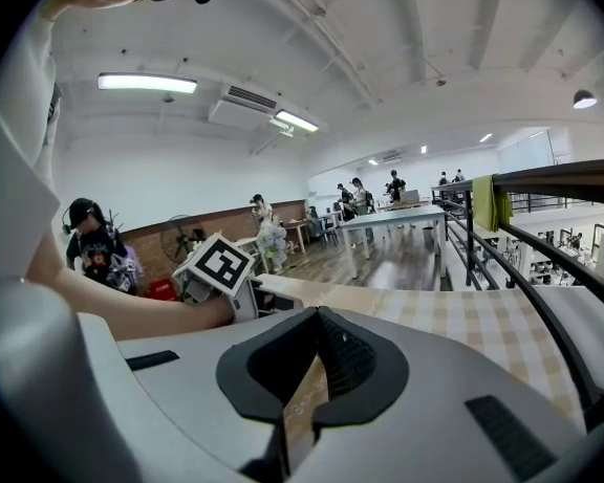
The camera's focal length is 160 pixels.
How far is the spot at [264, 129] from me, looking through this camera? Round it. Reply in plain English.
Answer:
Along the camera's viewing axis, the spot at [264, 129] is 3.2 m out.
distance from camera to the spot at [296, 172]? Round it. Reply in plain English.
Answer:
The estimated depth of the spot at [296, 172] from the camera is 4.5 m.
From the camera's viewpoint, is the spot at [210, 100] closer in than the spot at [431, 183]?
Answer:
Yep.
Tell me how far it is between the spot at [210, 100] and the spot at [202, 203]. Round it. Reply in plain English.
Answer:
The straight-line distance between the spot at [210, 100] and the spot at [202, 203] is 1.8 m.
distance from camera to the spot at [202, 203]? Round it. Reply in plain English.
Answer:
In camera coordinates, the spot at [202, 203] has a depth of 2.7 m.
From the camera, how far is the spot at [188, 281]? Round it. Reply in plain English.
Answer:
By my estimate, the spot at [188, 281] is 0.2 m from the camera.
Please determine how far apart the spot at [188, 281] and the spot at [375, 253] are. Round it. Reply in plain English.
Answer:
The direct distance between the spot at [188, 281] and the spot at [375, 253] works out to 2.9 m.
